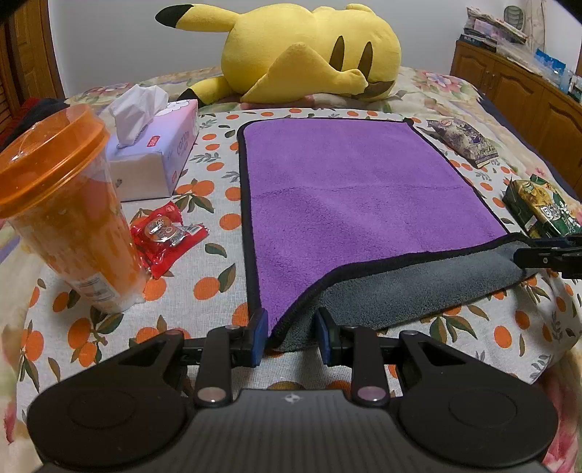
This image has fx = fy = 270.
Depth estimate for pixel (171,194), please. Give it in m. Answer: 0.258
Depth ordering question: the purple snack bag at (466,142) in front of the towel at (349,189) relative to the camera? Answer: No.
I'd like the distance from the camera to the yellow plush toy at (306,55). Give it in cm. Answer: 35.5
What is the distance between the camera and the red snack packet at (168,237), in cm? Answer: 21.1
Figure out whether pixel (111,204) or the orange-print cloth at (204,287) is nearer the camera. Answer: pixel (111,204)
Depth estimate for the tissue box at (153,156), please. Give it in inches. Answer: 8.6
